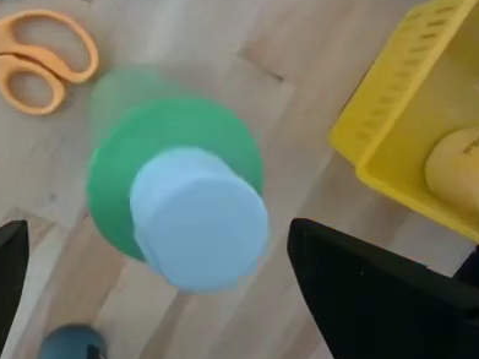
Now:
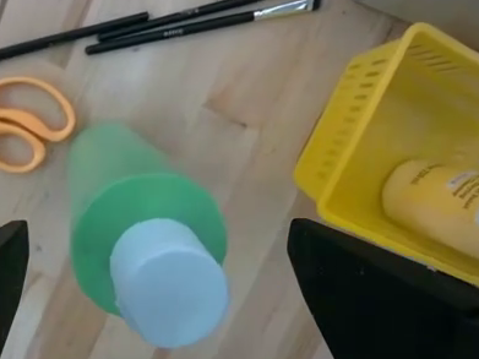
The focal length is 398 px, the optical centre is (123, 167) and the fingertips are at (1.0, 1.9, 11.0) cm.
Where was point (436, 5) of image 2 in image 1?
out of view
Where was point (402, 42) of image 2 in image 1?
out of view
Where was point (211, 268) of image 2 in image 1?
[250, 200]
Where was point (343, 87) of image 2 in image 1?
[398, 39]
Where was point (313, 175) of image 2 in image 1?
[352, 136]
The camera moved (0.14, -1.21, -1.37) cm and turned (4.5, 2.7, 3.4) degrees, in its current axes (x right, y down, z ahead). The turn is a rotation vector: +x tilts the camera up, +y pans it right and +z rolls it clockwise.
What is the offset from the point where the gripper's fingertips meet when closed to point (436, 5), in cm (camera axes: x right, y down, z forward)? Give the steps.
Same point in image 1: out of view, so can't triangulate
Estimated depth: about 21.2 cm
Right of the camera: about 16.9 cm
Down from the camera: about -8.7 cm
From the fingertips = (right, down, depth) - fingertips = (16.9, -8.7, 21.2) - (1.0, 1.9, 11.0) = (15.9, -10.6, 10.2) cm
Would the fingertips close on that exact spot? no
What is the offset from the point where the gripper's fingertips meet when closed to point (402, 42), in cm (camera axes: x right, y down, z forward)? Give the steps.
Same point in image 1: out of view, so can't triangulate
Estimated depth: about 20.0 cm
Right of the camera: about 14.2 cm
Down from the camera: about -6.4 cm
From the fingertips = (right, down, depth) - fingertips = (14.2, -6.4, 20.0) - (1.0, 1.9, 11.0) = (13.2, -8.3, 9.0) cm
Would the fingertips close on that exact spot? no
